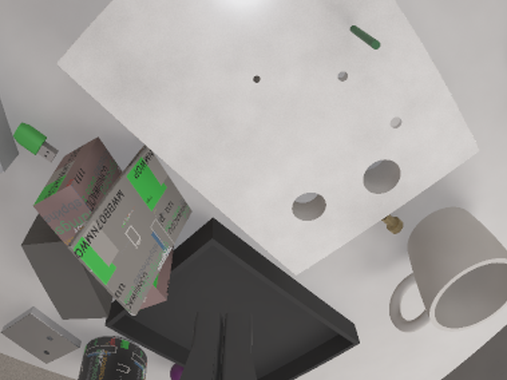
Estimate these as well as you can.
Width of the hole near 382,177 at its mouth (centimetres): 2.6
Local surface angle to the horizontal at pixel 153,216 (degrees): 68
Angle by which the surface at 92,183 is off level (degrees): 90
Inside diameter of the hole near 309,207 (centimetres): 2.2
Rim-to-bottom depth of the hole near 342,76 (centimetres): 0.6
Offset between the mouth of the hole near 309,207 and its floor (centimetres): 2.1
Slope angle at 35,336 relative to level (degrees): 0
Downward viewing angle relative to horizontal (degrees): 57
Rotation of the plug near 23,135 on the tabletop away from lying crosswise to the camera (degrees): 43
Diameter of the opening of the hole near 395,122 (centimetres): 0.8
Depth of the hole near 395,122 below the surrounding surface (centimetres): 0.3
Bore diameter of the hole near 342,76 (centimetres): 0.6
